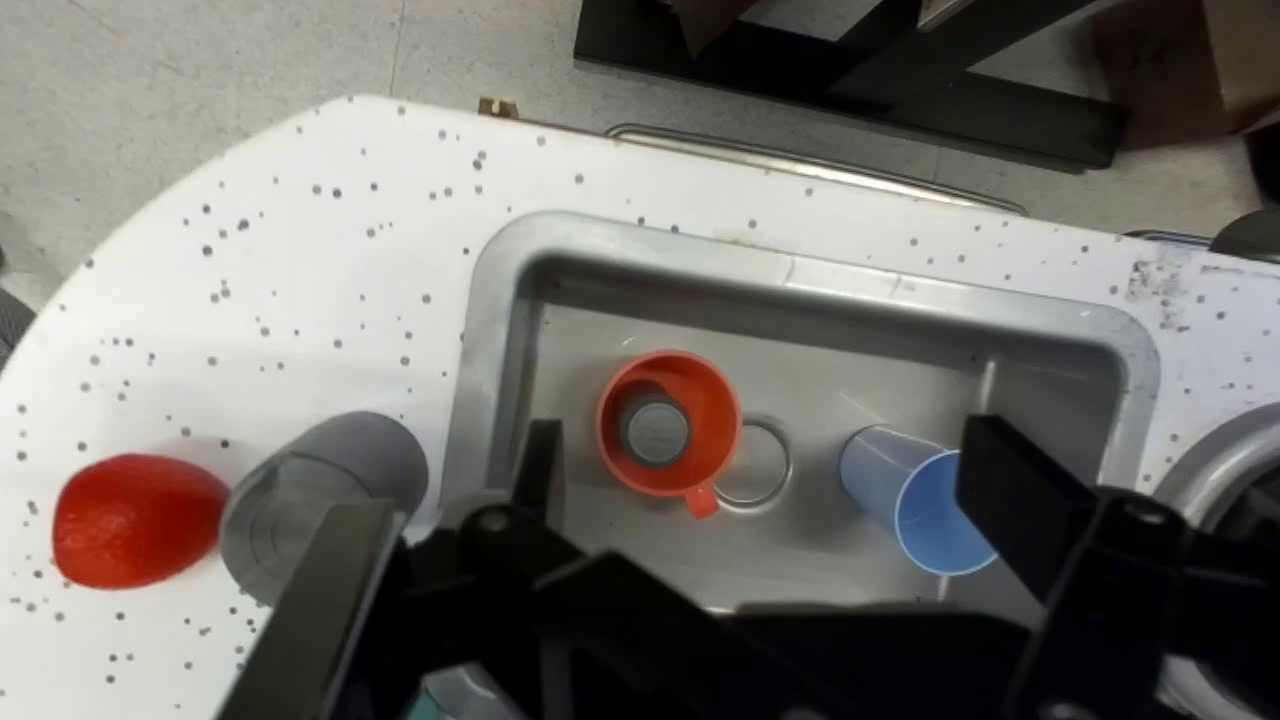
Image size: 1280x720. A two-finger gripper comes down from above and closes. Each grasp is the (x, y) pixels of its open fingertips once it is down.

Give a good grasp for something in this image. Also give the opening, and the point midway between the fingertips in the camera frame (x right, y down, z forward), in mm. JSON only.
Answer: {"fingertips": [[586, 477], [735, 355]], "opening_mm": 78, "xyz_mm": [9, 23, 295]}

